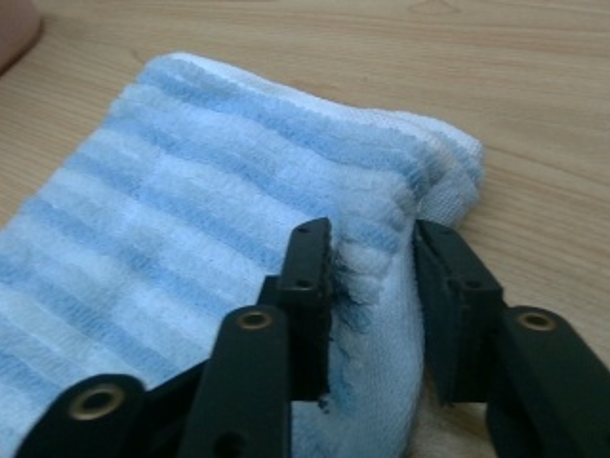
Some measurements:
Not the pixel distance, the real one: how far is the point at (x=595, y=270) from the towel near (x=170, y=191)?
Answer: About 11.8 cm
How much distance lies between the point at (x=334, y=58) and the point at (x=326, y=376), point to point?
Answer: About 13.2 cm
Is the towel near (x=170, y=191) further away from the camera than the point at (x=286, y=81)? Answer yes or no.
Answer: No
Check whether the distance from the camera to the point at (x=334, y=58) is below 10 cm. Answer yes or no.
Answer: No
Where along the depth axis is the point at (x=595, y=270), counting from the camera?
Answer: About 10.0 cm
In this image, is the point at (x=422, y=344) over 4 cm away from the camera? Answer yes or no.
Answer: Yes
